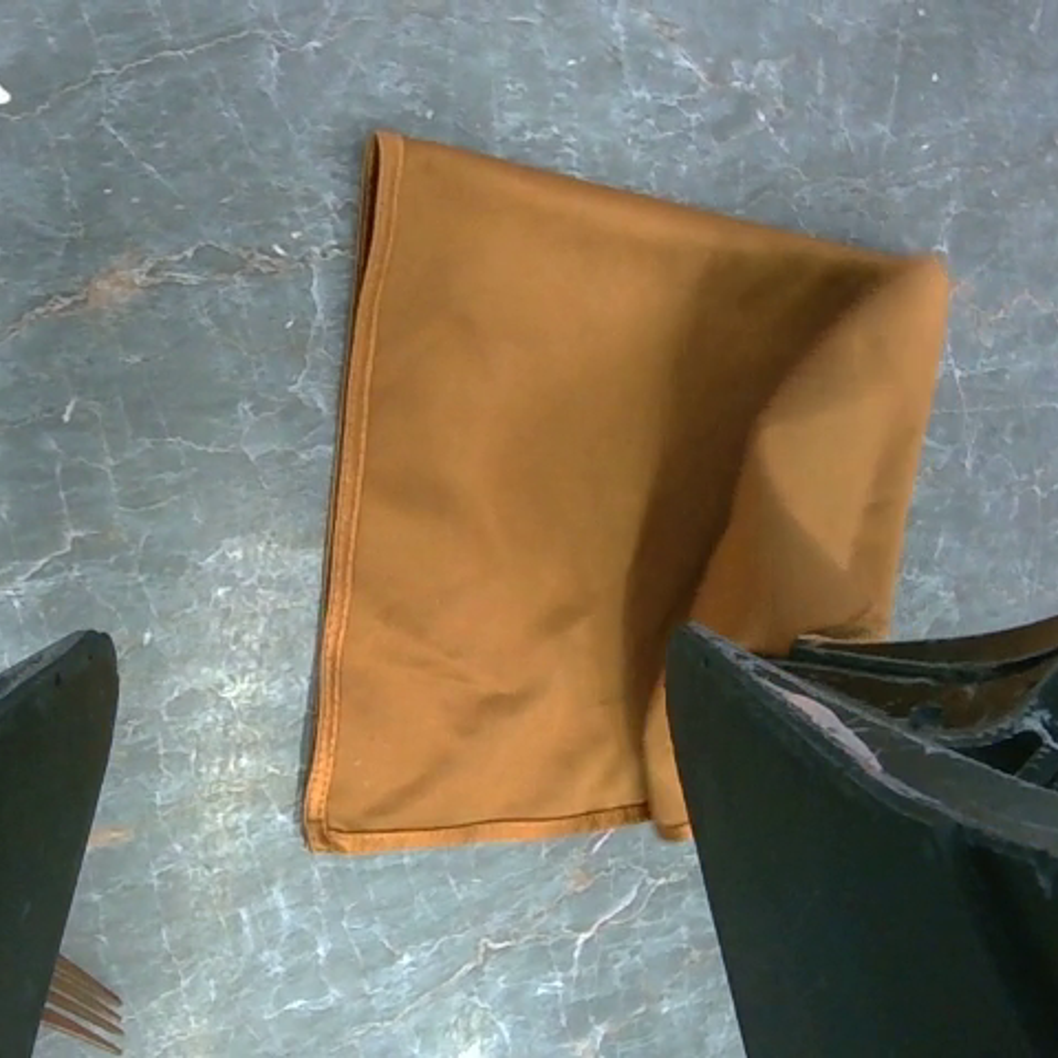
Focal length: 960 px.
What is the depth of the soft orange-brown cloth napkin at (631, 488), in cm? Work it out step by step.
Real span ~ 24.1 cm
Opposite edges: (597, 826), (660, 201)
Span in the image = sqrt((660 - 597)**2 + (826 - 201)**2) = 628 px
Distance from the camera = focal length * real span / span in the image = 960 * 24.1 / 628 = 36.8 cm
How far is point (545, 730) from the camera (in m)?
0.36
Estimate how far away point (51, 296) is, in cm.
26.4
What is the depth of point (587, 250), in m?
0.33
